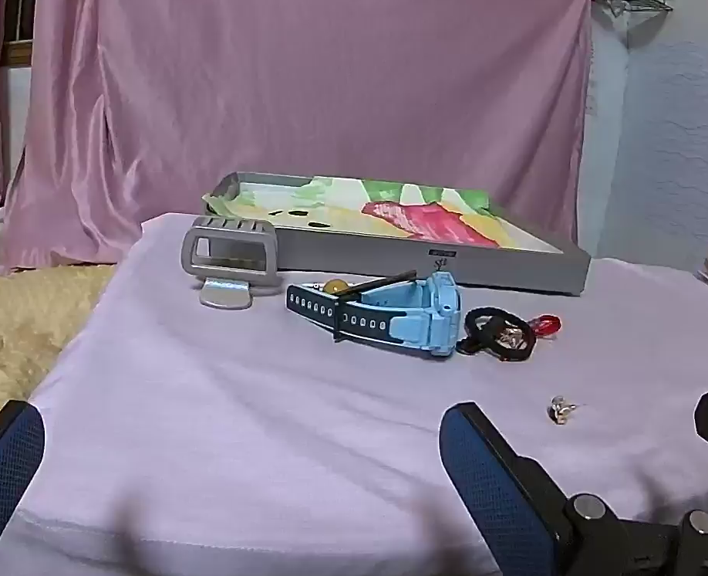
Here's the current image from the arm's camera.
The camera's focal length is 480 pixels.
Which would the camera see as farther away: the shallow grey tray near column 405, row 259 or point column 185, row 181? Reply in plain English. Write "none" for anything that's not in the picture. Measured from the camera, the farther of the shallow grey tray near column 405, row 259 and point column 185, row 181 is point column 185, row 181.
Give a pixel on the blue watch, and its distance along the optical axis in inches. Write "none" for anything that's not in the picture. column 405, row 322, 10.2 inches
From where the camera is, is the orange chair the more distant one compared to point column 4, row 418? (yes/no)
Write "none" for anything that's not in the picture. none
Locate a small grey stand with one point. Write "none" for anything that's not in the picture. column 227, row 259
